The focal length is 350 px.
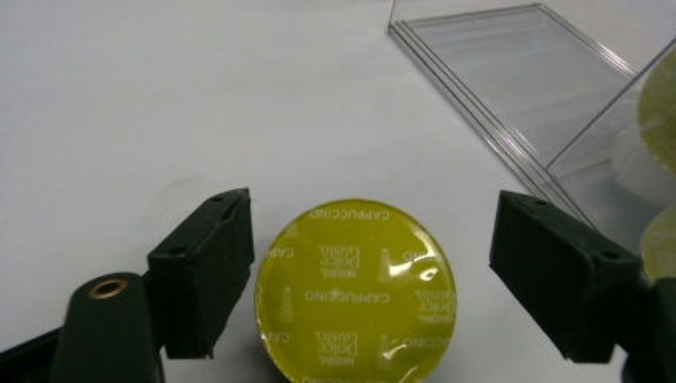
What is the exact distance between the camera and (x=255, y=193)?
198 millimetres

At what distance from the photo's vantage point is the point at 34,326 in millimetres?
144

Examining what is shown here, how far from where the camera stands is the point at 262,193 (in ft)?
0.650

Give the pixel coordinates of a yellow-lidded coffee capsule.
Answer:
[356, 294]
